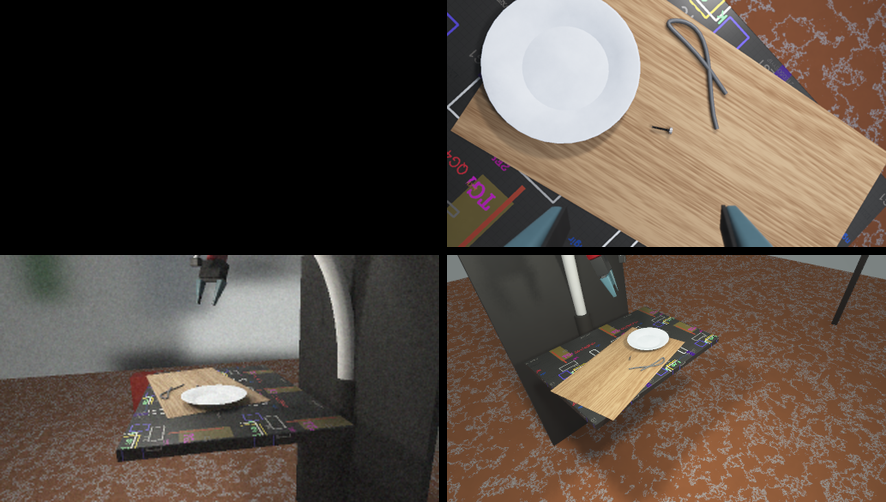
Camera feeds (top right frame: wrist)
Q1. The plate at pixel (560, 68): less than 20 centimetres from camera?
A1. nope

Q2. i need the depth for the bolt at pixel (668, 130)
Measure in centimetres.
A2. 39.6

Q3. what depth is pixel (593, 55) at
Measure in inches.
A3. 15.2

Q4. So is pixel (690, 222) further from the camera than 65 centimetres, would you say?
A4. nope

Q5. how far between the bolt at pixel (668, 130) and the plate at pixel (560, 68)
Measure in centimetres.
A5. 17.0

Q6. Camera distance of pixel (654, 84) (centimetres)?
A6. 39.9

